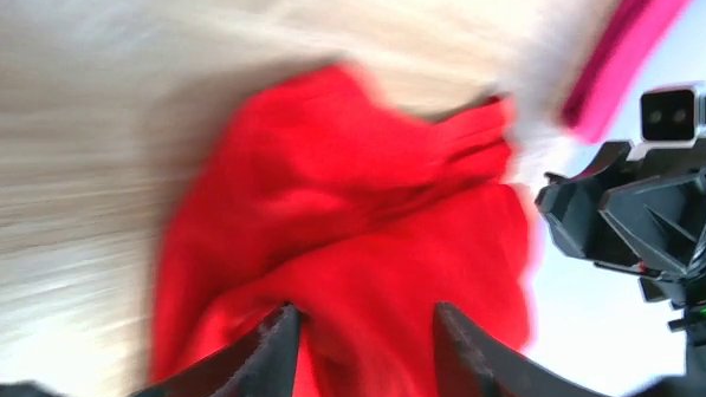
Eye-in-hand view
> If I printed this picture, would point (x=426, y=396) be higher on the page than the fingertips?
No.
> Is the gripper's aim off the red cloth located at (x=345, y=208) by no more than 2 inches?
Yes.
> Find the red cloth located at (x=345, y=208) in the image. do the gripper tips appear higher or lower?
Lower.
